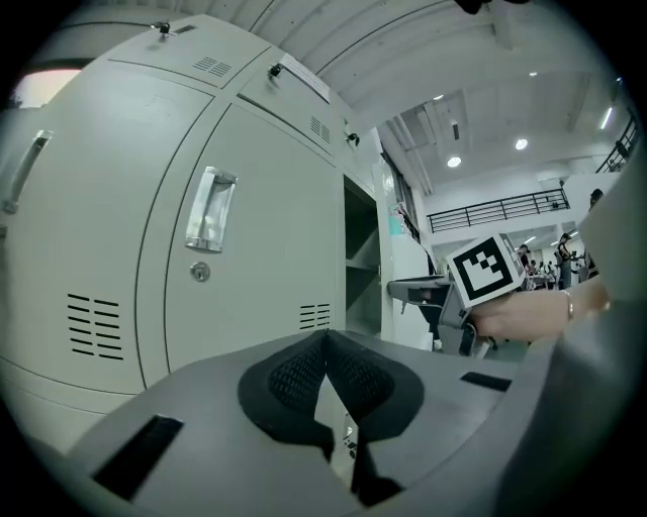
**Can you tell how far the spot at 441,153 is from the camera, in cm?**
~424.4 cm.

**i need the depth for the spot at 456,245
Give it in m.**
~4.730 m.

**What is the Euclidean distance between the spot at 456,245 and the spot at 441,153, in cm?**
~353.5 cm.

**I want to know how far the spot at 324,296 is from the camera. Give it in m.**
~0.280 m.

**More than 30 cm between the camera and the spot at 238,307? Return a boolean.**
False

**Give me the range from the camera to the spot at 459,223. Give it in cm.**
~479.0 cm.

